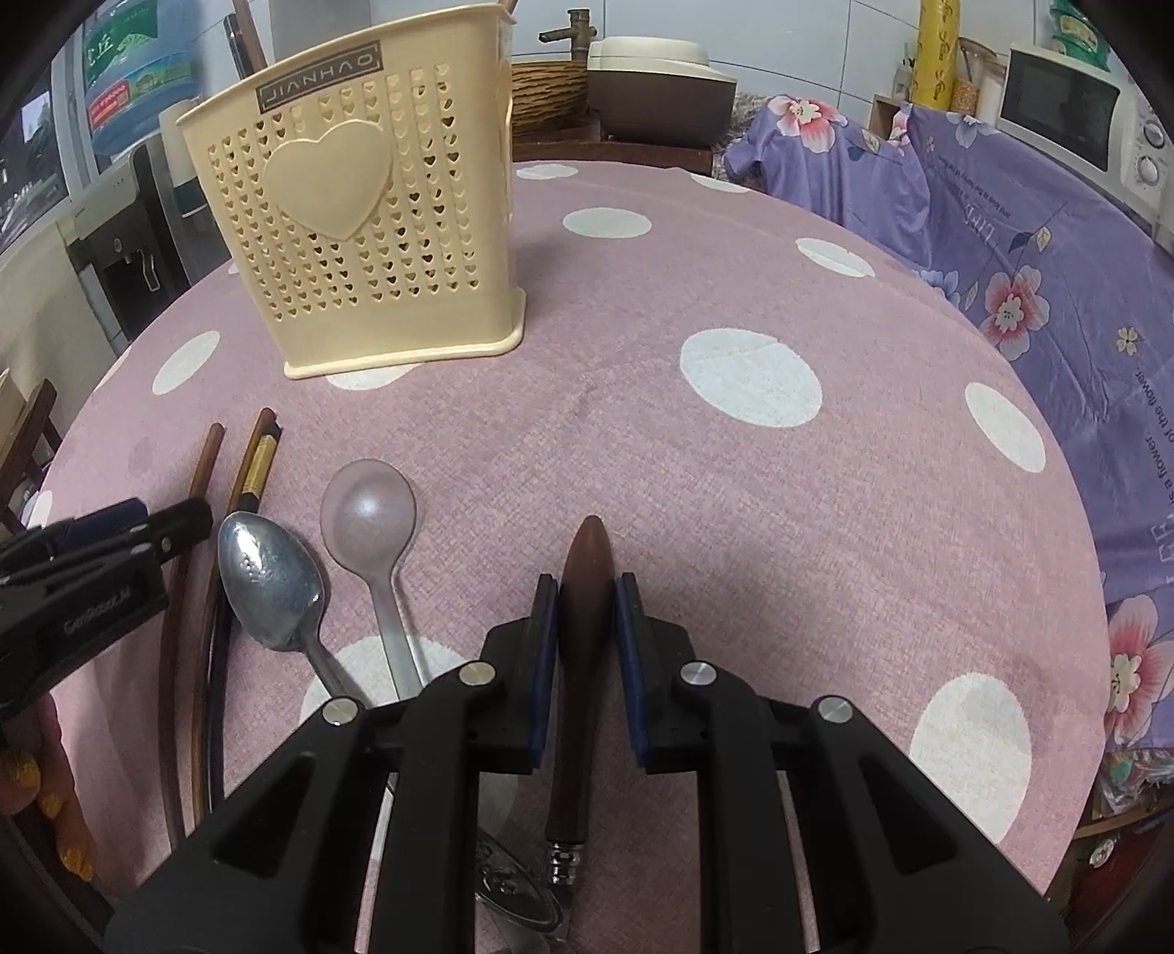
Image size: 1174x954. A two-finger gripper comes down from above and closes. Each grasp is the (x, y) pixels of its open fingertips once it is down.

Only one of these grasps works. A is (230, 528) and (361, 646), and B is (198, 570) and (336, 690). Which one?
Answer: A

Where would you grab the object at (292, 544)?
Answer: [[210, 649], [357, 528]]

